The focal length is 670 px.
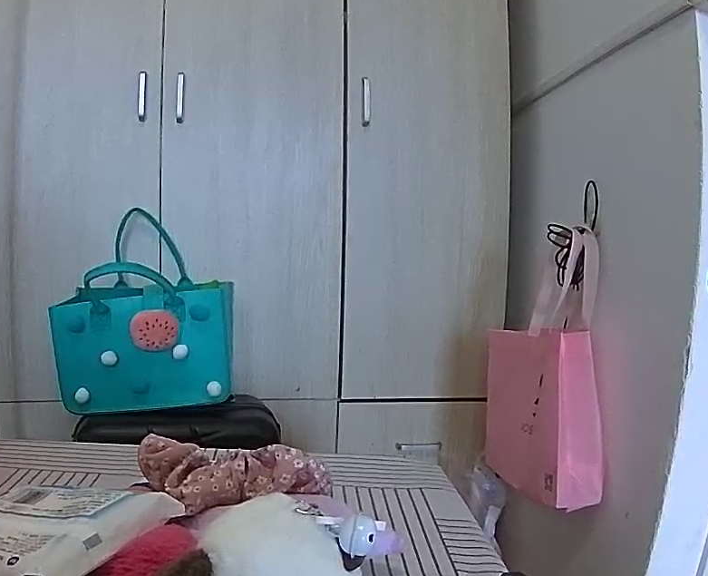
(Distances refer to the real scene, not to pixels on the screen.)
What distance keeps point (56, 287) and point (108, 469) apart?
82.6 cm

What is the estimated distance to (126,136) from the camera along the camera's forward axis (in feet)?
4.035

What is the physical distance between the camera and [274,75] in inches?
50.22

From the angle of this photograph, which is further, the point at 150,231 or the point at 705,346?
the point at 150,231

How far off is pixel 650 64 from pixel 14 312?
118.6 centimetres

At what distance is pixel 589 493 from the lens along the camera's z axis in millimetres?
927

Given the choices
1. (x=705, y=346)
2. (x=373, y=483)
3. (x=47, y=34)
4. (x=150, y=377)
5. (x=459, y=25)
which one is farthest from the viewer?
(x=459, y=25)

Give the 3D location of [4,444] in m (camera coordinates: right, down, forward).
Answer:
(-0.313, 0.131, 0.539)

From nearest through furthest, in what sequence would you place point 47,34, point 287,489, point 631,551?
point 287,489
point 631,551
point 47,34

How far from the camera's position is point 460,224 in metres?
1.373

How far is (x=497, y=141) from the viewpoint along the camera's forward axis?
1.377m

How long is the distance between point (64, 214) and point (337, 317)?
57.0 cm

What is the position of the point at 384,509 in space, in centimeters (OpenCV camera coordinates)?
(2.4, 15.6, 46.5)

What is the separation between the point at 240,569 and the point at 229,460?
0.127 m

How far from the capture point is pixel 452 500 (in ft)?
1.608

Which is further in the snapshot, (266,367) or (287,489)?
(266,367)

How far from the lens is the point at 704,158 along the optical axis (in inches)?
29.28

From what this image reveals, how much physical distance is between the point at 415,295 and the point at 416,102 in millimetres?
392

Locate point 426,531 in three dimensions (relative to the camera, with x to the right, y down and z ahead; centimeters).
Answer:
(5.1, 16.0, 43.1)

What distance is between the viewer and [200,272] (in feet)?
4.193

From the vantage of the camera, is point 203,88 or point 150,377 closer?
point 150,377

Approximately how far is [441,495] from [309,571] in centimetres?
24.5

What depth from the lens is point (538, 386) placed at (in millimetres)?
1054
